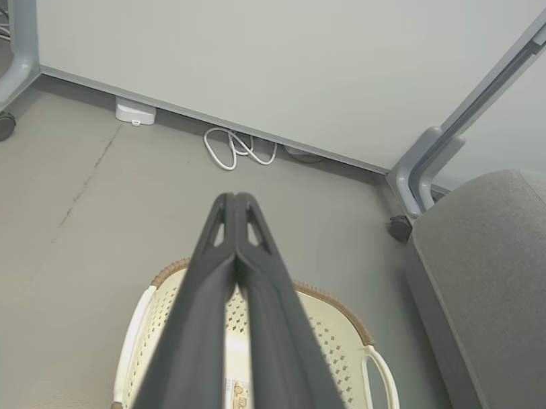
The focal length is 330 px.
> Is point (297, 12) nearer the camera than the basket at (339, 331) is? Write 1 for yes and 0 for no.
0
> What depth would a depth sensor at the camera report for point (124, 212)?
59.9 centimetres
> Give me the depth of point (20, 255).
47.4 centimetres
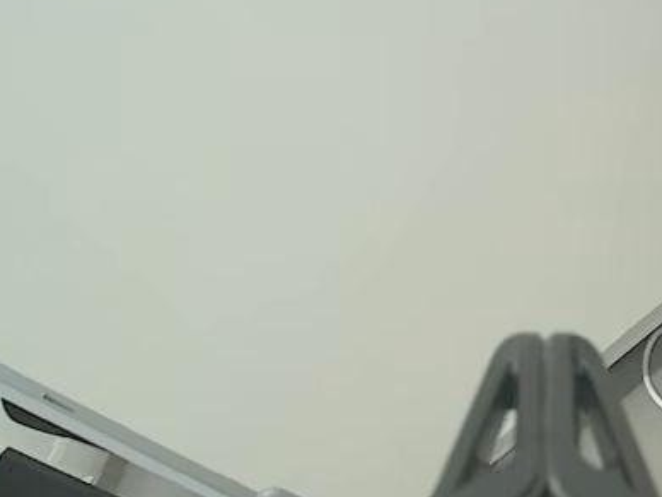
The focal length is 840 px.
> Is point (263, 5) nearer the camera than point (181, 192) is? Write 1 for yes and 0 for no.
1
> What depth would a depth sensor at the camera report for point (616, 118)?
72.7 centimetres
> Give me the depth of point (408, 327).
89.0 centimetres
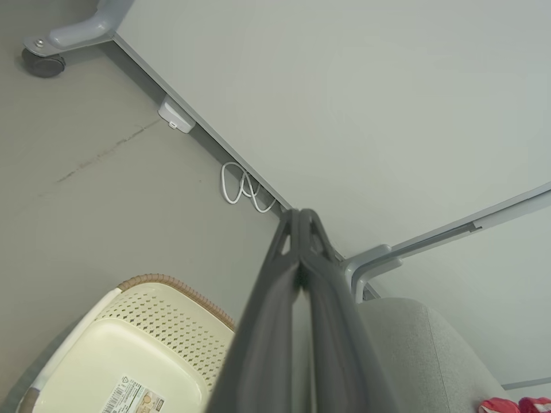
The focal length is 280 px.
> Is point (379, 138) nearer the camera than the seat at (423, 350) is? Write 1 for yes and 0 for no.
0
> What depth would a depth sensor at the camera report for the basket at (129, 350)?
47.2 centimetres
> Give me the depth of point (192, 106).
73.9 centimetres
